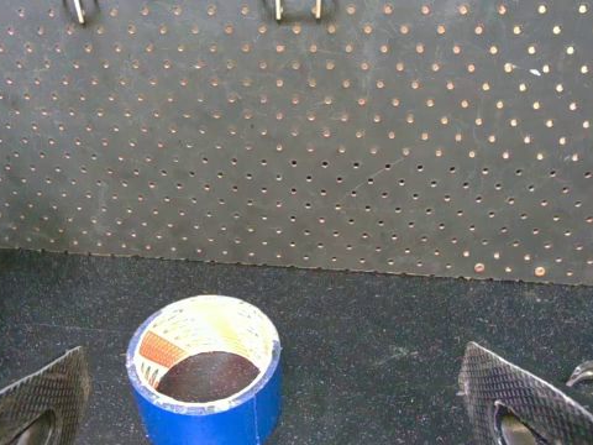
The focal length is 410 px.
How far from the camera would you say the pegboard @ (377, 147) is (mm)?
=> Roughly 326 mm from the viewpoint.
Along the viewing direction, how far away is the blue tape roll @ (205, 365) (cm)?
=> About 28.4 cm.
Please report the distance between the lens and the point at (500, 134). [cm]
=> The camera is 31.4 cm from the point at (500, 134).
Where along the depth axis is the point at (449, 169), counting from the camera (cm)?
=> 33.0 cm, roughly.
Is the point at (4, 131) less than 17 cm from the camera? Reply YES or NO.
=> NO
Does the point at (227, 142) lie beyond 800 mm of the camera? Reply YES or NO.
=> NO
